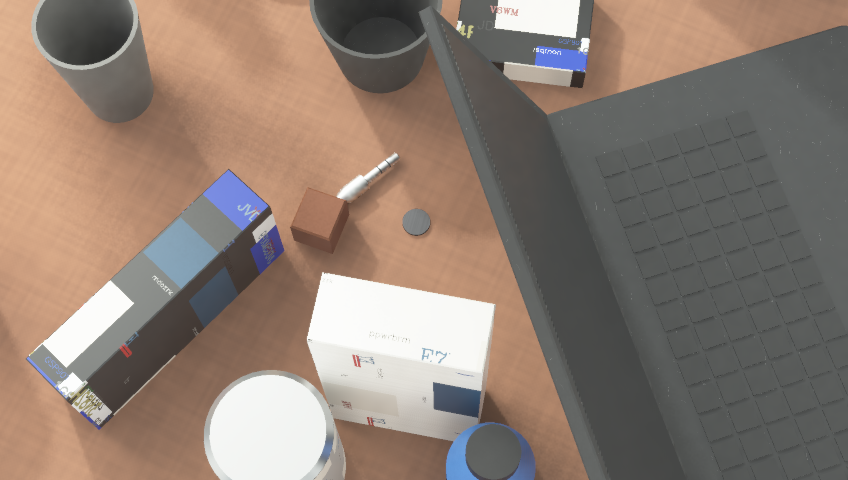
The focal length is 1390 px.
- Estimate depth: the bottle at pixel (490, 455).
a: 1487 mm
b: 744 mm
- b: 744 mm
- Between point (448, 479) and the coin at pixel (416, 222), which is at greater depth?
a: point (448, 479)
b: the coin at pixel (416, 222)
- b: the coin at pixel (416, 222)
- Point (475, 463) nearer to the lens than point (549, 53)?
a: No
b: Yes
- b: Yes
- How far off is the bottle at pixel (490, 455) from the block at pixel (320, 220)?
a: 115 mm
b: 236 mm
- b: 236 mm
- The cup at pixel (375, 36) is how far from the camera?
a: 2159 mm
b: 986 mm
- b: 986 mm
